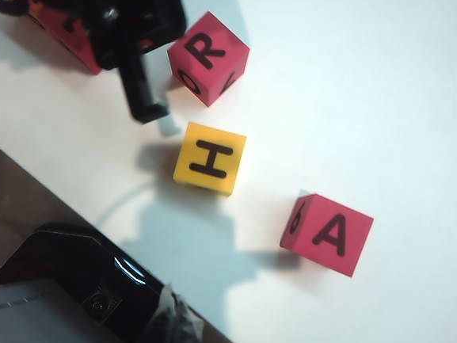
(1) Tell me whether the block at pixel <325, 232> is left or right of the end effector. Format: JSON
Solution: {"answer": "right"}
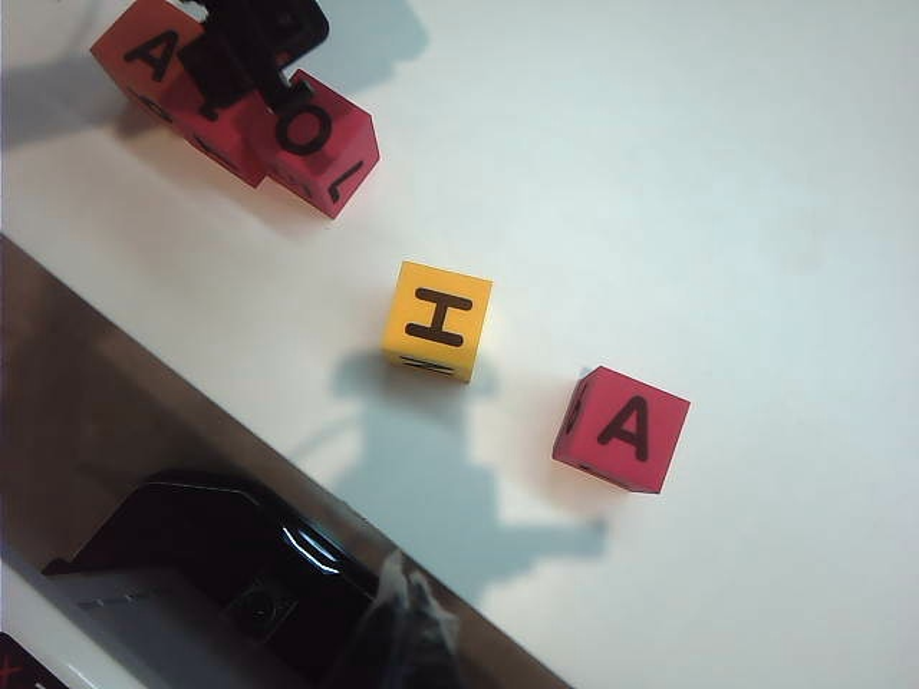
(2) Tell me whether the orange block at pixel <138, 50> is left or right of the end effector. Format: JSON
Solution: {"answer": "left"}
